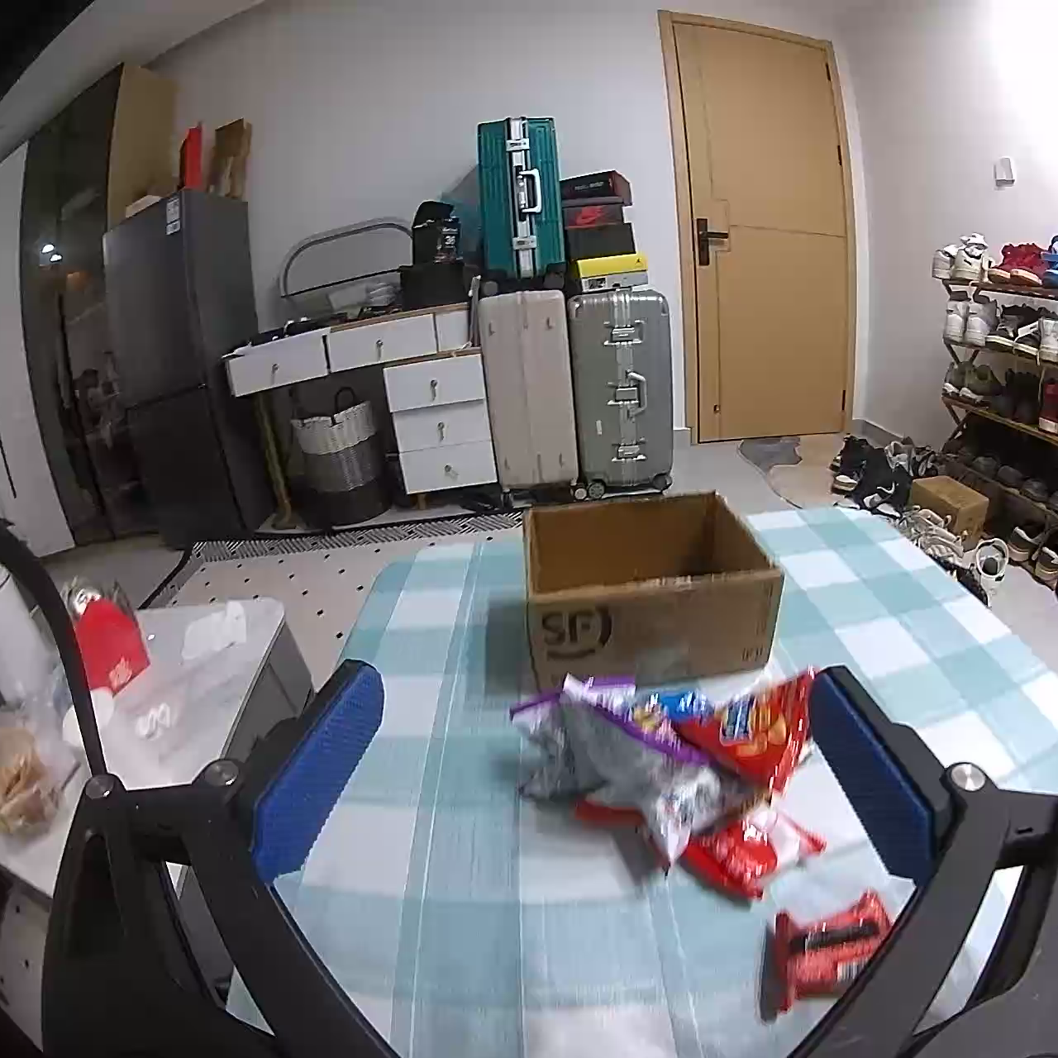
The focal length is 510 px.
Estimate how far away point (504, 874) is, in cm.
26.3
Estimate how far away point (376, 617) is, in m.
0.53
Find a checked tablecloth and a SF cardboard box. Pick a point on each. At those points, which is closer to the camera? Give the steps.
Checked tablecloth: pixel (460, 926), depth: about 22.5 cm
SF cardboard box: pixel (650, 612), depth: about 38.4 cm
Depths: 22.5 < 38.4
Closer to the camera: checked tablecloth
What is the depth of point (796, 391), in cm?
254.9
